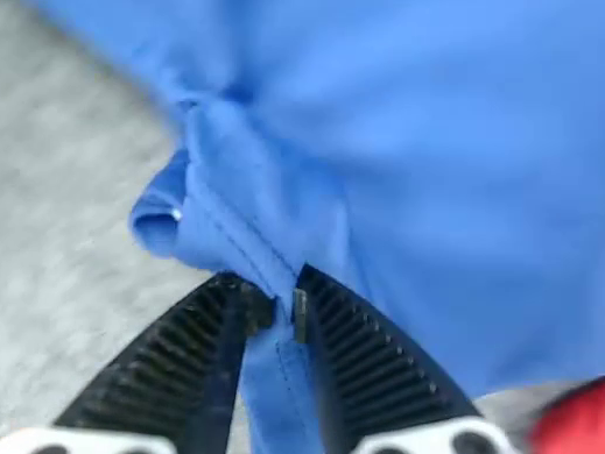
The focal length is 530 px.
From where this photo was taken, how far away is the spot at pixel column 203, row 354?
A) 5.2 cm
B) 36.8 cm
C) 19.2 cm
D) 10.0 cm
D) 10.0 cm
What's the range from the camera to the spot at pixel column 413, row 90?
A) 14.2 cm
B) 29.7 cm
A) 14.2 cm
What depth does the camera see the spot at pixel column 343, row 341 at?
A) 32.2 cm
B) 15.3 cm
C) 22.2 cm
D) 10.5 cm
D) 10.5 cm
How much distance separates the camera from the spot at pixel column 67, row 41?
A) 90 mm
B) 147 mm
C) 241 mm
B) 147 mm
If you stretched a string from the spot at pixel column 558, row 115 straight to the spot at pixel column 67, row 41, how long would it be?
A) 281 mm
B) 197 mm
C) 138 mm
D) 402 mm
C) 138 mm
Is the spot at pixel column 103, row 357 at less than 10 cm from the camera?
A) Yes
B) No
B) No
